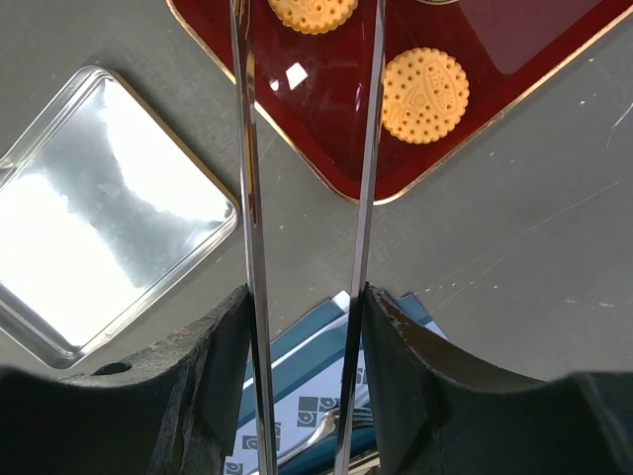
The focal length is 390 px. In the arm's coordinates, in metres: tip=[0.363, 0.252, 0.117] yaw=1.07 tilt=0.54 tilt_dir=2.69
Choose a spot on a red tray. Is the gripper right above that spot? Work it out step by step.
Red tray: pixel (508, 44)
Where the gripper would land: (312, 221)
Offset right in the image ≈ 0.100 m
Offset up in the image ≈ 0.100 m
Image right, in the arm's axes = (cos(yaw), sin(yaw)) = (cos(1.07), sin(1.07)) = (0.480, 0.877)
Image up, in the arm's axes = (-sin(yaw), cos(yaw)) = (-0.877, 0.480)
Move = offset right × image right + offset up × image up = 0.100 × (0.480, 0.877) + 0.100 × (-0.877, 0.480) = (-0.040, 0.136) m
New position = tip + move = (0.363, 0.252) + (-0.040, 0.136) = (0.323, 0.388) m
Length of the move = √((-0.040)² + 0.136²) = 0.142 m
Lined up (within 0.02 m)? 0.142 ≥ 0.02, so no
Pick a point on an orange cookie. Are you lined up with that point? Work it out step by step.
Orange cookie: pixel (425, 101)
Where the gripper would land: (312, 221)
Offset right in the image ≈ 0.058 m
Offset up in the image ≈ 0.072 m
Image right, in the arm's axes = (cos(yaw), sin(yaw)) = (cos(1.07), sin(1.07)) = (0.480, 0.877)
Image up, in the arm's axes = (-sin(yaw), cos(yaw)) = (-0.877, 0.480)
Move = offset right × image right + offset up × image up = 0.058 × (0.480, 0.877) + 0.072 × (-0.877, 0.480) = (-0.035, 0.085) m
New position = tip + move = (0.363, 0.252) + (-0.035, 0.085) = (0.328, 0.337) m
Length of the move = √((-0.035)² + 0.085²) = 0.092 m
Lined up (within 0.02 m)? 0.092 ≥ 0.02, so no
